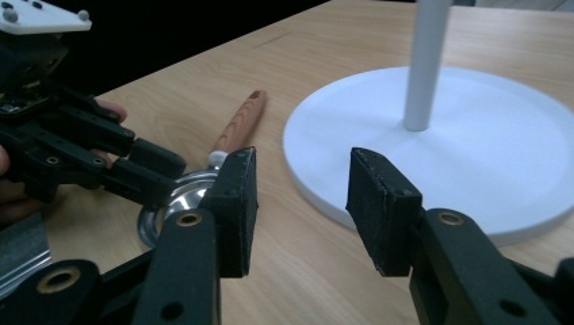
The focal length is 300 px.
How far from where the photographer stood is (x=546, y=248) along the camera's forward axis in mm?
150

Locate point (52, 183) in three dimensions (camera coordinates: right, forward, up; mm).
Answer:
(-130, 162, -12)

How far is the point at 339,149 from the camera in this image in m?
0.220

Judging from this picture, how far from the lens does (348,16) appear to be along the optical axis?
50.5 centimetres

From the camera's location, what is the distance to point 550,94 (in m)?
0.247

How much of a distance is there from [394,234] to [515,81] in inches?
9.88

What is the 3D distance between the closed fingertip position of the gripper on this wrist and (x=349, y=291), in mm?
73

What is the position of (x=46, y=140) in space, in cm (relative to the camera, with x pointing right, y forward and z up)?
(-13.7, 16.7, 1.3)

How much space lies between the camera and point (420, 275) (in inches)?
2.85

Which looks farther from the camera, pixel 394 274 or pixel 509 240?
pixel 509 240

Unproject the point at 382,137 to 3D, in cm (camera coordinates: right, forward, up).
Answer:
(7.3, 22.2, 1.9)

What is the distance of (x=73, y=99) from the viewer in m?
0.209

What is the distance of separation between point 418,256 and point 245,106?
0.762 ft

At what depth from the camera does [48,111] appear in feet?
0.633

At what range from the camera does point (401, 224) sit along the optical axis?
7.6cm

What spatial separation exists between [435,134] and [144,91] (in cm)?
36.2

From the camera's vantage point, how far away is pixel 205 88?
37.0 cm

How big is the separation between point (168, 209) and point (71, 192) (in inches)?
4.46

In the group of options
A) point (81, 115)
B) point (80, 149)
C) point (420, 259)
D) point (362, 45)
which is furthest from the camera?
point (362, 45)

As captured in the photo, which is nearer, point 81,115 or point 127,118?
point 81,115

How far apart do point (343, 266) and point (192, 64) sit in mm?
396

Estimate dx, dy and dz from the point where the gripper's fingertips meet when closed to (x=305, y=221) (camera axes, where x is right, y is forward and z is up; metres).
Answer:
(0.003, 0.074, -0.031)

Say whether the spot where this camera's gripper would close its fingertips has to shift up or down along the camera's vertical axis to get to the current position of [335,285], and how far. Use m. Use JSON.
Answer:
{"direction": "down", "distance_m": 0.057}

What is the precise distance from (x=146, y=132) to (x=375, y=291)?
26.9 cm

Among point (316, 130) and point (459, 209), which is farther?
point (316, 130)

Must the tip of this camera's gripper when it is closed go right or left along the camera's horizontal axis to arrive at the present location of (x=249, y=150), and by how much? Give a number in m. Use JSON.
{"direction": "left", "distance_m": 0.022}

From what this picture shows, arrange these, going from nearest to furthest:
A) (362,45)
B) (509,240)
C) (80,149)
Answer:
(509,240) < (80,149) < (362,45)
